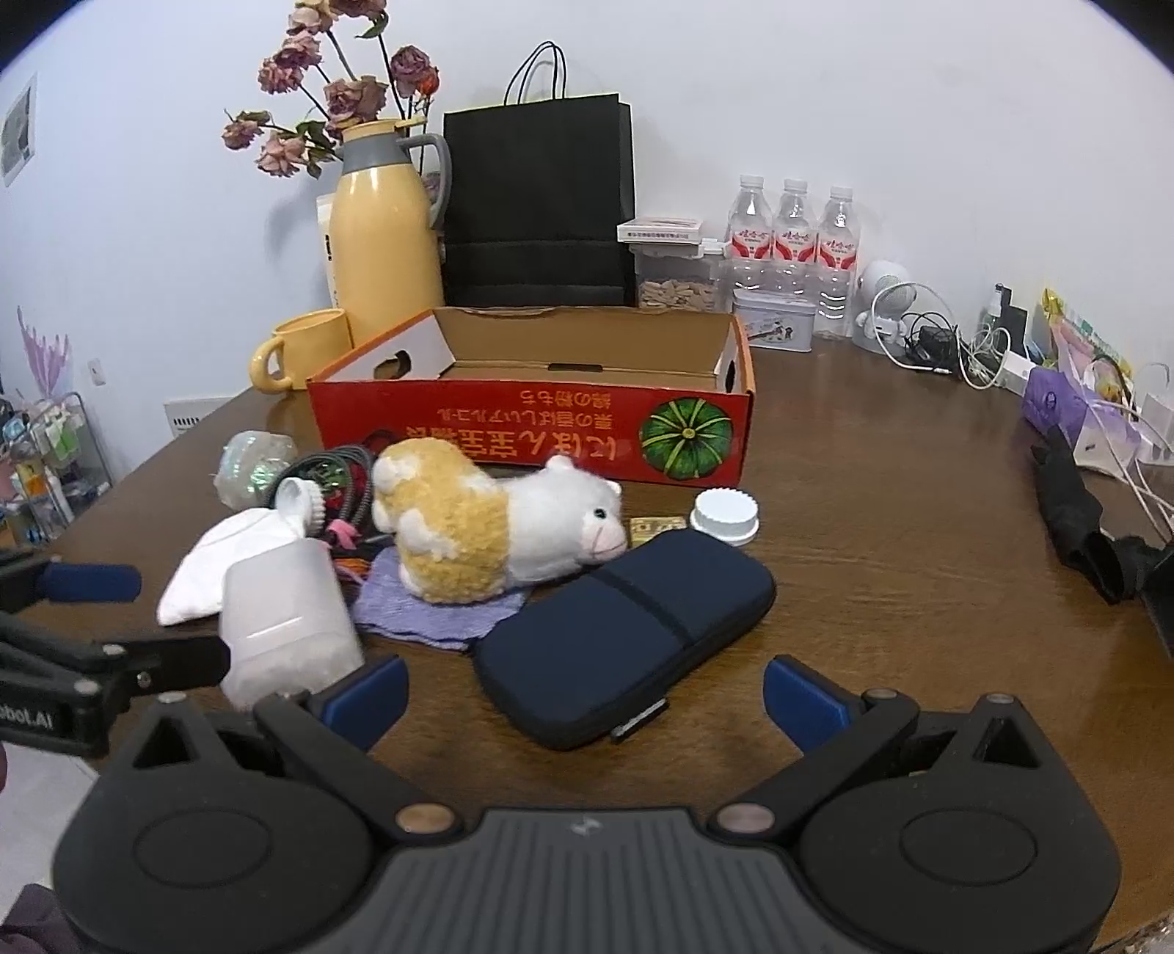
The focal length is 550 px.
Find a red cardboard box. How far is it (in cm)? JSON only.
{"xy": [646, 395], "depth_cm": 32.9}
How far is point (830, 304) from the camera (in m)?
0.669
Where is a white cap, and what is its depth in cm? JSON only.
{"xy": [723, 511], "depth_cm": 31.3}
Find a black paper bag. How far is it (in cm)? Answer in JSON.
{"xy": [544, 187], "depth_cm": 60.8}
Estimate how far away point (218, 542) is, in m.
0.287
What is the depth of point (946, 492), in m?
0.362
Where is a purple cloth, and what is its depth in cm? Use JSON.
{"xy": [385, 607], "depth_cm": 26.3}
